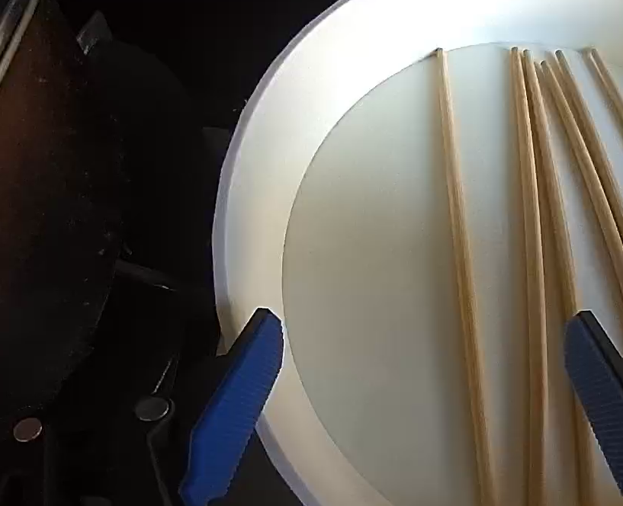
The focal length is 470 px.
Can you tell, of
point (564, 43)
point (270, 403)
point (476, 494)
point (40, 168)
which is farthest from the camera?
point (564, 43)

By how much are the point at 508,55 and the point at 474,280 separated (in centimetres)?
12.9

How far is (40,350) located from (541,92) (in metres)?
0.24

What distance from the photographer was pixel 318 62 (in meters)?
0.18

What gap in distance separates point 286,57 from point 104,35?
0.457 feet

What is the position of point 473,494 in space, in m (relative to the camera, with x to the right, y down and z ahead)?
(0.055, 0.093, 0.153)

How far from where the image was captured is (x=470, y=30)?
0.695 ft

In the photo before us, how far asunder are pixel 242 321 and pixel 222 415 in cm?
4.9

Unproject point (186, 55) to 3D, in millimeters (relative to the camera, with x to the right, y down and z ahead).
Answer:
(-86, -123, 277)

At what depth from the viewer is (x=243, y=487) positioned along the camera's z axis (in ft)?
0.61

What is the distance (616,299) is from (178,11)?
0.33 metres

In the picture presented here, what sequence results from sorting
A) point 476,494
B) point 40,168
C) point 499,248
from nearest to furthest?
point 40,168 < point 476,494 < point 499,248

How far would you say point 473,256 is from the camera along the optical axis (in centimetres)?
18.5

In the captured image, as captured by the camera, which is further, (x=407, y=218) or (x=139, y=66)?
(x=139, y=66)

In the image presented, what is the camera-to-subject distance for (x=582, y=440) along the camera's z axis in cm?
15.1

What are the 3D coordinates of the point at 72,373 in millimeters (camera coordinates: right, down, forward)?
(-92, 46, 156)

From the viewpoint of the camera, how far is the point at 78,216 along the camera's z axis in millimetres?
130

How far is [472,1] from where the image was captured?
197 millimetres

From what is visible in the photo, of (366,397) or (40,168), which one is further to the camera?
(366,397)

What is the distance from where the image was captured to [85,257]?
0.445ft

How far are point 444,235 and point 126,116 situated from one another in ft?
0.50

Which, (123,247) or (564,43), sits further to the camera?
(564,43)

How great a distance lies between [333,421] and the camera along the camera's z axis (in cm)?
16.9
